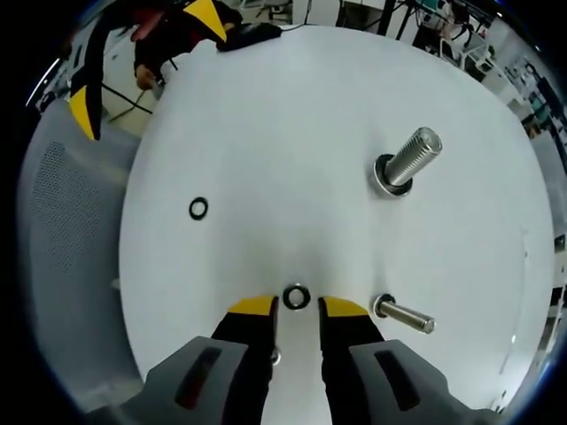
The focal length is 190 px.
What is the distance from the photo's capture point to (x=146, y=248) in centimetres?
13.4

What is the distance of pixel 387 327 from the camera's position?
114 mm

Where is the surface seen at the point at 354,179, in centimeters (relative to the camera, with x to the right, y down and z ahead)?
(5.2, -3.0, 14.3)

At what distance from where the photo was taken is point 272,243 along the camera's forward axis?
0.437 ft

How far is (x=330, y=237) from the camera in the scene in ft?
0.436

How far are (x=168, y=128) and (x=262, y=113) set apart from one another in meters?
0.113

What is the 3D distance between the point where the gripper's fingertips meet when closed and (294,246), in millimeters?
41

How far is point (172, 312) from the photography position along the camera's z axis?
0.396 ft

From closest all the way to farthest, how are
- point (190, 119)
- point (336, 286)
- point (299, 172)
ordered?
1. point (336, 286)
2. point (299, 172)
3. point (190, 119)

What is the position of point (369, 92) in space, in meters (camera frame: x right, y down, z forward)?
(0.093, -0.144, 0.169)

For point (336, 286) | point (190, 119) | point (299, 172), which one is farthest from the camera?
point (190, 119)

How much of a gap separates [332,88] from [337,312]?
8.33 inches

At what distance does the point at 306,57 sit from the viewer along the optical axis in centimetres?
18.8

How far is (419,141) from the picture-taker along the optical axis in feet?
0.262

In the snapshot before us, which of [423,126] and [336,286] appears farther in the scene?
[423,126]

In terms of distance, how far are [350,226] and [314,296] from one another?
0.187 ft

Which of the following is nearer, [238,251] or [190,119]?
[238,251]

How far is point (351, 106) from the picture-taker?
162 millimetres

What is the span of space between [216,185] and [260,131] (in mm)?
63

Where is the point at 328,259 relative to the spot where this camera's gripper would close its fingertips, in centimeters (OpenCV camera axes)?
(2.3, -3.1, 0.4)

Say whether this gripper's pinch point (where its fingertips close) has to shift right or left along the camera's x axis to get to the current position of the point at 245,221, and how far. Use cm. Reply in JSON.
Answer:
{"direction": "left", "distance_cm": 3.7}

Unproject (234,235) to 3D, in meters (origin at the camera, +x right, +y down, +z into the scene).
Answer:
(-0.041, 0.014, 0.135)

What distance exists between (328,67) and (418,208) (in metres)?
0.199

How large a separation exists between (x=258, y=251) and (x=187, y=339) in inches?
4.03

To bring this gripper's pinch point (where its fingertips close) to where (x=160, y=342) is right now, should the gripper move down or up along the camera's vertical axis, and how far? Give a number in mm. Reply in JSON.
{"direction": "down", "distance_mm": 55}

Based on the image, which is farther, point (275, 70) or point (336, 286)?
point (275, 70)

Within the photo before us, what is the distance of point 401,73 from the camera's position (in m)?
0.184
